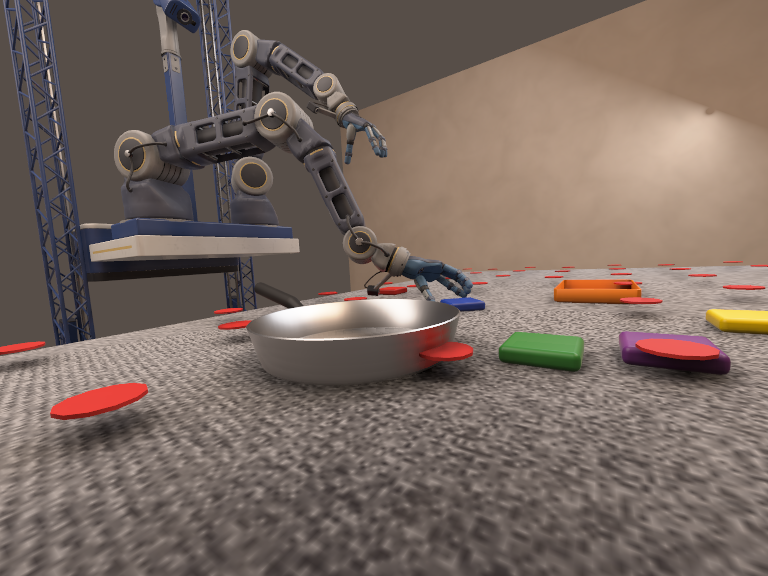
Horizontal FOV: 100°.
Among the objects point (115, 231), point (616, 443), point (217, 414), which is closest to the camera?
point (616, 443)

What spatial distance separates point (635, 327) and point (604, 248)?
253.3 cm

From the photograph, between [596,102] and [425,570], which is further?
[596,102]

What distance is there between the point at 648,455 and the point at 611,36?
3.284 metres

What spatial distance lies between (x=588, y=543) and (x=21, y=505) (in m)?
0.253

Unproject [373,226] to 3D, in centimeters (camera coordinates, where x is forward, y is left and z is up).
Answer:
(369.7, 12.1, 70.8)

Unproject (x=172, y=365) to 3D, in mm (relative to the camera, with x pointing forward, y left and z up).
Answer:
(367, 242, -89)

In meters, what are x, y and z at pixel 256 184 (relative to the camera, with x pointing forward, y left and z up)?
(0.969, 0.384, 0.312)

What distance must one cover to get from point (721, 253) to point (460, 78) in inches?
96.54

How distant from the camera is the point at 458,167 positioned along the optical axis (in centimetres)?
307.6

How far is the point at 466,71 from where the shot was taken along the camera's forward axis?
115.72 inches

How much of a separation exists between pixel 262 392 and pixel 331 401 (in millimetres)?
68

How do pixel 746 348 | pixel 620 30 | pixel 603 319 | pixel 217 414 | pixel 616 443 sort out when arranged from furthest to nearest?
pixel 620 30 → pixel 603 319 → pixel 746 348 → pixel 217 414 → pixel 616 443

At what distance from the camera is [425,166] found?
10.703 feet

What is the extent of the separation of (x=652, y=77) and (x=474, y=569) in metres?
3.233

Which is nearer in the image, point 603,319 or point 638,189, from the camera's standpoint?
point 603,319

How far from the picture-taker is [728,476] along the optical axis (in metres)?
0.149

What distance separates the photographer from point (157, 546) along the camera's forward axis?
12.8 cm

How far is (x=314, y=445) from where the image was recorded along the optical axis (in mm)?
192

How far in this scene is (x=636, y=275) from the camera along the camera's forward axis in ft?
3.647

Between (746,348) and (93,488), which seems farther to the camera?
(746,348)

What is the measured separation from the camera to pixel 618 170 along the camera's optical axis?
2408mm

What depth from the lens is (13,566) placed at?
0.122 meters
